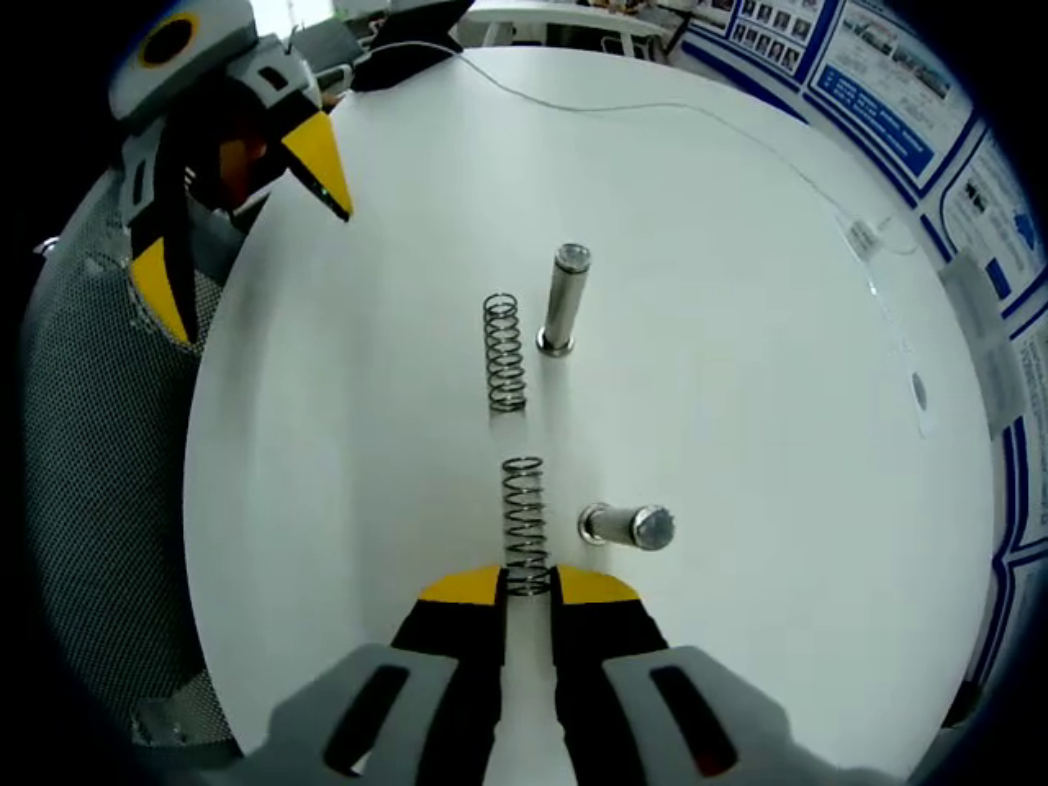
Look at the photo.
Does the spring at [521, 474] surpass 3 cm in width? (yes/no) No.
